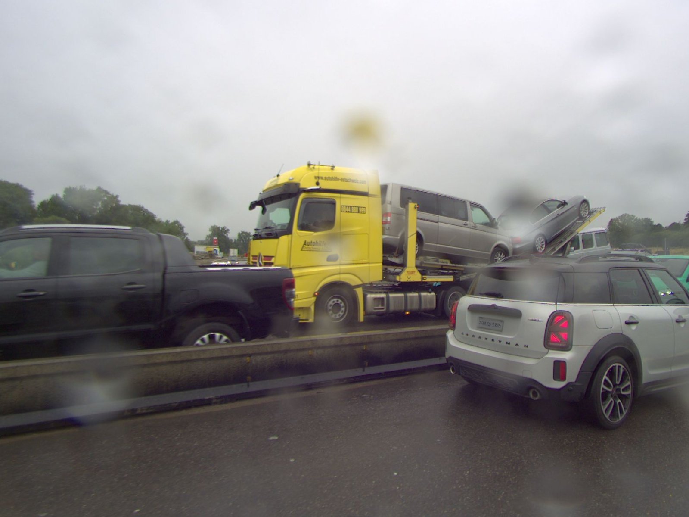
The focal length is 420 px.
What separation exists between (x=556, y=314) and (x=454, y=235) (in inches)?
312

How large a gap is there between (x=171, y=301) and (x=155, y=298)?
0.56 feet

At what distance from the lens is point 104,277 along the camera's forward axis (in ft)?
15.2

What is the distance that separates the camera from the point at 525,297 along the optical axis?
354cm

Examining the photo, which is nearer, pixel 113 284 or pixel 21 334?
pixel 21 334

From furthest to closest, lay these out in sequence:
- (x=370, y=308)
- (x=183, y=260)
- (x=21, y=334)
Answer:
(x=370, y=308) > (x=183, y=260) > (x=21, y=334)

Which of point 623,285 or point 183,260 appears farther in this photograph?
point 183,260

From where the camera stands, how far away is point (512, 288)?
356 centimetres

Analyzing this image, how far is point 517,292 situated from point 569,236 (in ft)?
39.8

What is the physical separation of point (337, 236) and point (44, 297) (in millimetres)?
6010

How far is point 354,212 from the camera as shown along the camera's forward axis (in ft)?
32.1

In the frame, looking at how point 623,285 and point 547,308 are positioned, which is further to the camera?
point 623,285

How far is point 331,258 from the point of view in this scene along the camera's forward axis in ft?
31.4

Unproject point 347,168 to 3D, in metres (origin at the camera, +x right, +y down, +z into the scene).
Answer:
(0.08, -2.02, 9.91)

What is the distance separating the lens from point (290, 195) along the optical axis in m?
10.6

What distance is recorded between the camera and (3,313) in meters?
4.20

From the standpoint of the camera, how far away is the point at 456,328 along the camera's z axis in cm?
374

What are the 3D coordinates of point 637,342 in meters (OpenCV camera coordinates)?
(2.89, 0.80, 4.06)

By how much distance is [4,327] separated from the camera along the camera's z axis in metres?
4.30

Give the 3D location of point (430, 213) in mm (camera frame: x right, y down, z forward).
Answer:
(2266, -1135, 10986)

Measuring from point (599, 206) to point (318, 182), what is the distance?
463 inches

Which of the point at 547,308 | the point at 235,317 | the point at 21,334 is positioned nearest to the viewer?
the point at 547,308

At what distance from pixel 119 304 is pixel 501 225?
10.9 meters
